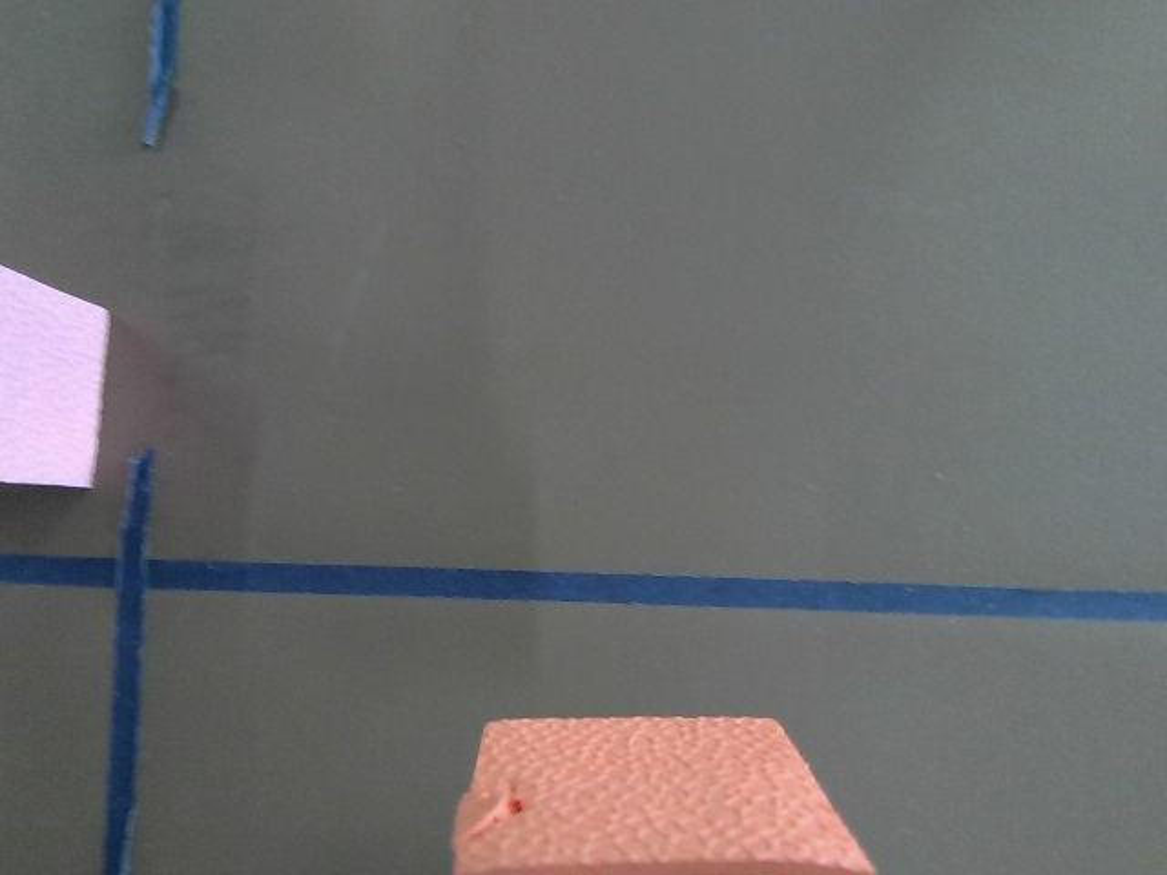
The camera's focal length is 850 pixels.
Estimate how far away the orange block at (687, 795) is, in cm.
11.3
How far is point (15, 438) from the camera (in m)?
0.246
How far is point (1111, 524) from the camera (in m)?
0.275
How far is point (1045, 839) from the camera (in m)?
0.269
